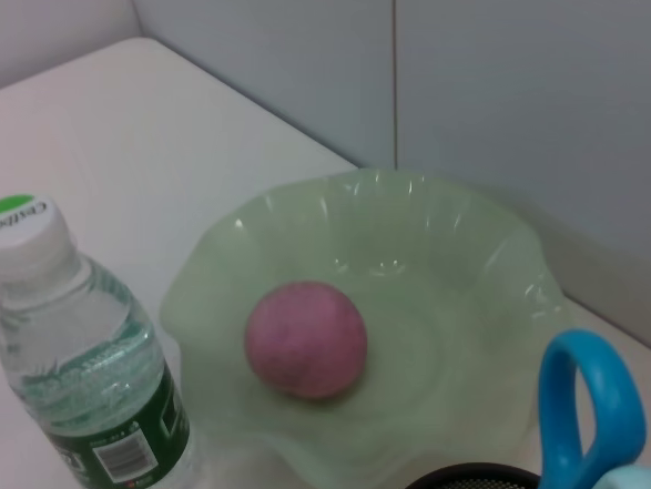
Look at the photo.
Operator: Depth reading at the point at (250, 378)?
Robot: roughly 372 mm
Operator: Camera distance of the point at (226, 295)?
Robot: roughly 390 mm
Operator: What is the distance between the camera and the point at (214, 258)?
Robot: roughly 396 mm
Operator: depth of the point at (71, 93)
Robot: roughly 652 mm
